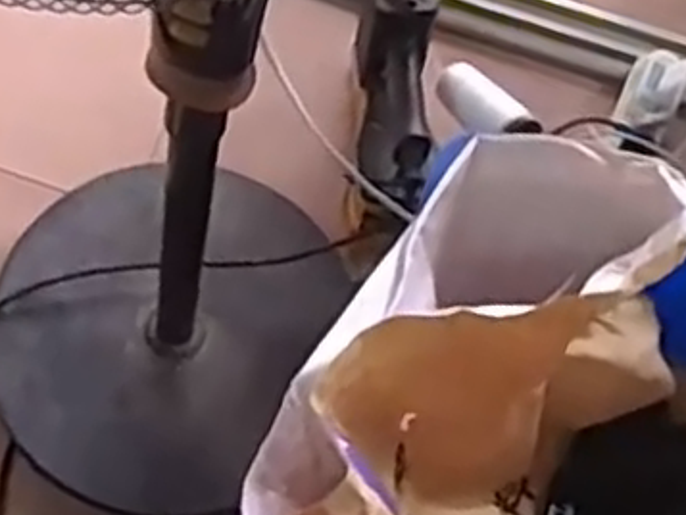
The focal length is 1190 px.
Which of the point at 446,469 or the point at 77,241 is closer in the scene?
the point at 446,469

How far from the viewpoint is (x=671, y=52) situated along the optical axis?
1263mm

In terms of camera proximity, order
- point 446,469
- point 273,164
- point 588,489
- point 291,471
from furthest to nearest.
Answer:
point 273,164, point 588,489, point 446,469, point 291,471

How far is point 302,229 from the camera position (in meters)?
1.155

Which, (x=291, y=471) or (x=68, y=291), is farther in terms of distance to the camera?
(x=68, y=291)

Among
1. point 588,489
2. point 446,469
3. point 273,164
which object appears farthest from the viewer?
point 273,164

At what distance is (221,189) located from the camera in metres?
1.132

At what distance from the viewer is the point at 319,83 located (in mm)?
1258

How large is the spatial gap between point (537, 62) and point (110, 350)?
0.551 meters

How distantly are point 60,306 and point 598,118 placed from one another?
0.595m

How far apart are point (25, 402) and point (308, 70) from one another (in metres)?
0.451

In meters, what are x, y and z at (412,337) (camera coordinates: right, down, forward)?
(0.044, 0.051, 0.764)

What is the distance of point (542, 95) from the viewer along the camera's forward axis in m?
1.287

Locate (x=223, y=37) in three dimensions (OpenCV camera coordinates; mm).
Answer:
(-70, -129, 697)

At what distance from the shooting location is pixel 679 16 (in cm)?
147.1

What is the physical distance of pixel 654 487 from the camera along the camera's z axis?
1047 millimetres

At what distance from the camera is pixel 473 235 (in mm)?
957

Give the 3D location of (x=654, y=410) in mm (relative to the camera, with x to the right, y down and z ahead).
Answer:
(270, 133, 1050)

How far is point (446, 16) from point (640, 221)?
1.522ft

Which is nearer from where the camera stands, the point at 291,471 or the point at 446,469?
the point at 291,471

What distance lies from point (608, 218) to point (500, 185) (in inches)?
3.32

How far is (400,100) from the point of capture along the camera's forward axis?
1.087 m

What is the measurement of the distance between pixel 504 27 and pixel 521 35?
0.020 metres
